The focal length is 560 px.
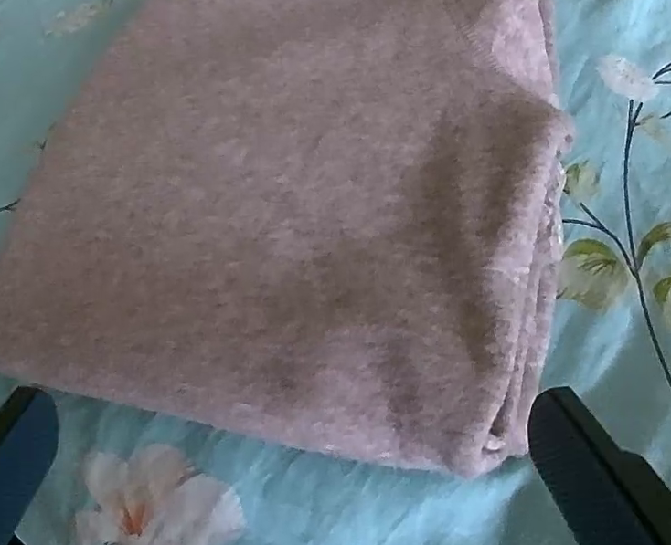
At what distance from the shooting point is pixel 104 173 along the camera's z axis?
0.21 m

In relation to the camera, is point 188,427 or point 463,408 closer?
point 463,408

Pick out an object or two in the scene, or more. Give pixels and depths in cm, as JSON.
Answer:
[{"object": "folded mauve garment", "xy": [297, 185], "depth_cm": 18.9}]

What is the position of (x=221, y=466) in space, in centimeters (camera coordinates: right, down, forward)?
(-3.6, 6.5, 17.5)

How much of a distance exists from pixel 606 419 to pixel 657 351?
31 millimetres

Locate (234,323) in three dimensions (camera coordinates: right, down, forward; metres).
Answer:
(-0.031, 0.016, 0.169)

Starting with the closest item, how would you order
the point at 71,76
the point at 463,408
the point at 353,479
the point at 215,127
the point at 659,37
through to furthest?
the point at 463,408 < the point at 353,479 < the point at 215,127 < the point at 659,37 < the point at 71,76

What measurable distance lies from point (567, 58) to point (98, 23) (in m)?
0.34

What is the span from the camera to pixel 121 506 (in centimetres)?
17.7

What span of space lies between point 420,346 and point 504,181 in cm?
5.6

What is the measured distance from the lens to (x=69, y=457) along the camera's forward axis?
7.49 inches

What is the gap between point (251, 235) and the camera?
0.18m

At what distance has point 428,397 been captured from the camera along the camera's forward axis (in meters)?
0.14

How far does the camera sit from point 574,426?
0.09m

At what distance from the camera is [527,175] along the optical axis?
0.16 metres

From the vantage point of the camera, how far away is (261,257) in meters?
0.18

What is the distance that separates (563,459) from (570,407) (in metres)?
0.01
